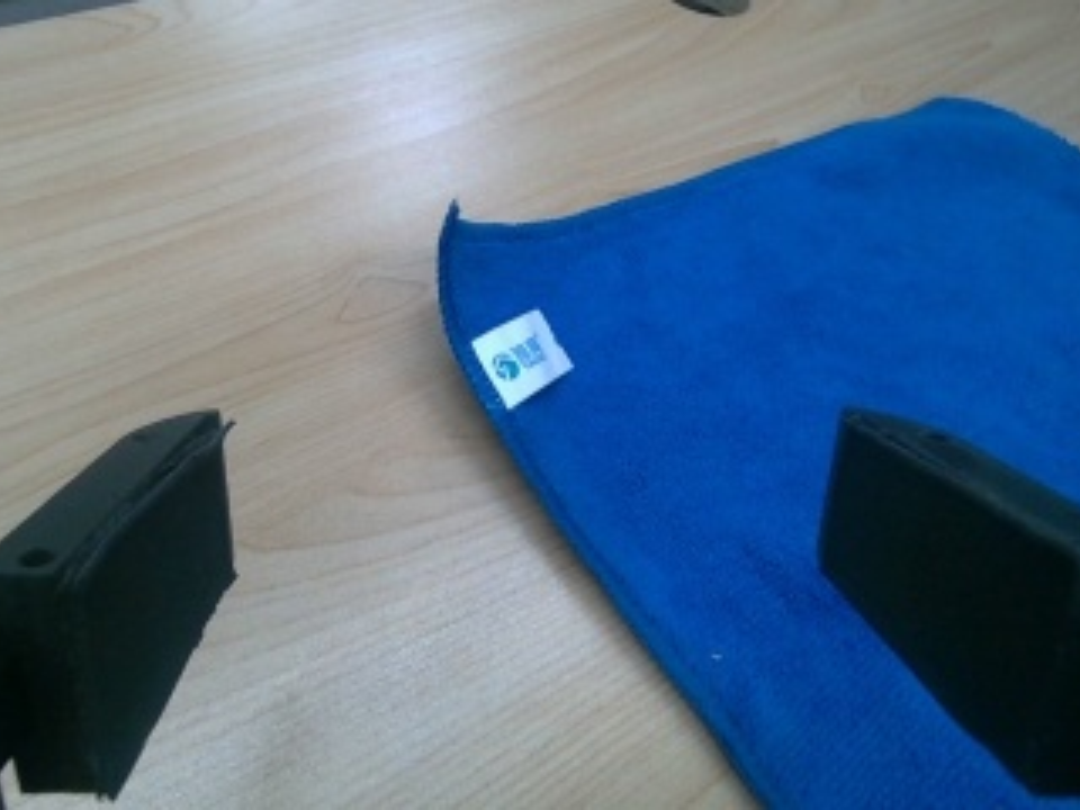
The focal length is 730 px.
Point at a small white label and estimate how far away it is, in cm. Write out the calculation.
Pixel: (521, 359)
Opposite edges: (503, 326), (539, 387)
Span in pixels = √((539 − 503)² + (387 − 326)²) = 71 px
True span ≈ 2.0 cm
Depth = focal length × true span ÷ span in pixels = 730 × 2.0 ÷ 71 = 20.6 cm
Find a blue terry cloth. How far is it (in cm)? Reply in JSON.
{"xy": [906, 271], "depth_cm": 26.0}
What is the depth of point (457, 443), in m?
0.20
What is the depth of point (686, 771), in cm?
15.9
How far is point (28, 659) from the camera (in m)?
0.06
